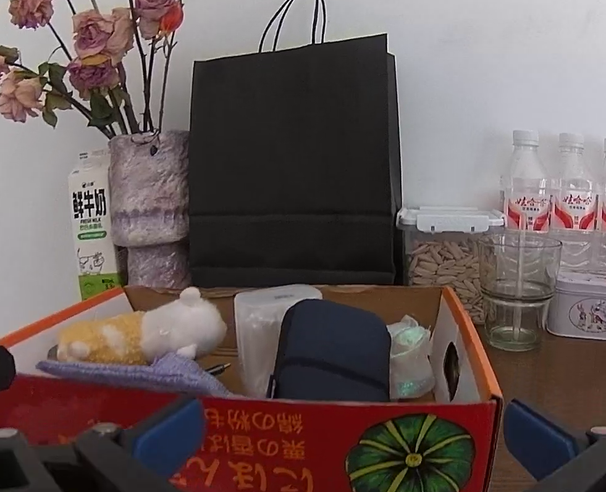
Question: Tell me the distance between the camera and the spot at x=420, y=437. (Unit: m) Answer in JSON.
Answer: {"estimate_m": 0.182}

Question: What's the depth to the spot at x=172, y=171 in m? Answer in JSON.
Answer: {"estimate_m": 0.579}

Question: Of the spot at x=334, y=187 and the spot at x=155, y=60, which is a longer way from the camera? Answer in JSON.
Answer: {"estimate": "spot at x=155, y=60"}

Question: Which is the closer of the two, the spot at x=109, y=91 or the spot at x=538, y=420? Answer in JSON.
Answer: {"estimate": "spot at x=538, y=420"}

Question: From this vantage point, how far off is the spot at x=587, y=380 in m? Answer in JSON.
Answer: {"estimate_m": 0.330}

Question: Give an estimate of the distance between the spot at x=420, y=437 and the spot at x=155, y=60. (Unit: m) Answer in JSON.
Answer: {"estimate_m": 0.651}

